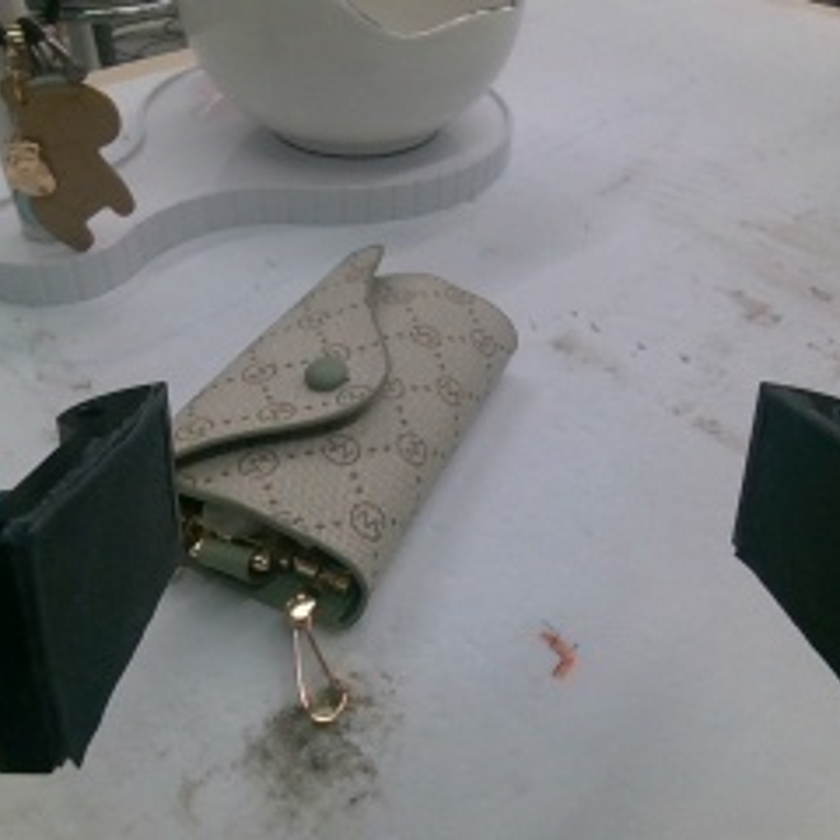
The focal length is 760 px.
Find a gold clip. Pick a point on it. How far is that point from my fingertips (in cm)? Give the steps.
Where the fingertips would meet: at (457, 470), depth ≈ 11.4 cm
Gold clip: at (327, 708), depth ≈ 15.5 cm
Forward = object depth - fingertip depth = 15.5 - 11.4 = 4.1 cm
Right of the fingertips ≈ -2.3 cm
Down from the fingertips ≈ 5.1 cm
Straight-line distance = sqrt(forward^2 + right^2 + down^2) = sqrt(4.1^2 + (-2.3)^2 + 5.1^2) = 6.9 cm
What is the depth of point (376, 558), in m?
0.162
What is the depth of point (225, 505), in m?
0.161
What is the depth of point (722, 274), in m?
0.282
